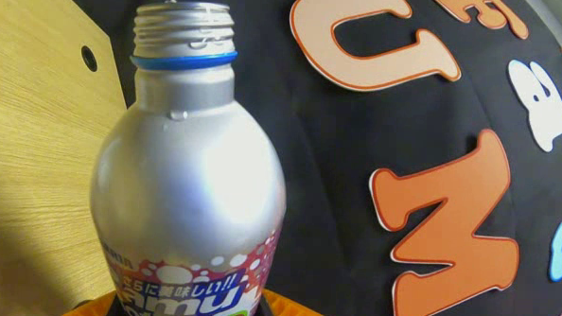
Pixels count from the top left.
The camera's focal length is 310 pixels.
the surface at (356,43) distance from viewpoint:
53.8 cm
viewer distance to the surface at (375,312):
46.1 cm
farther of the surface at (259,186) and the surface at (418,210):
the surface at (418,210)
